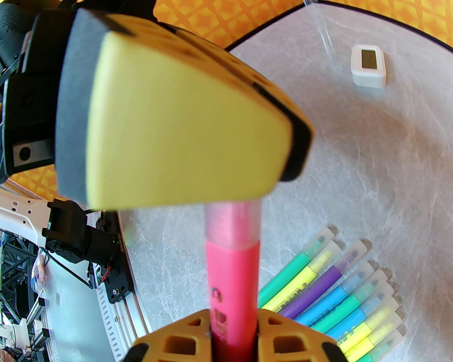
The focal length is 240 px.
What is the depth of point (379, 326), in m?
0.157
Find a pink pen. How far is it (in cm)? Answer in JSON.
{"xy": [232, 276], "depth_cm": 5.8}
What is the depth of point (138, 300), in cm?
31.8
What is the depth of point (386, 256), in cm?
18.9
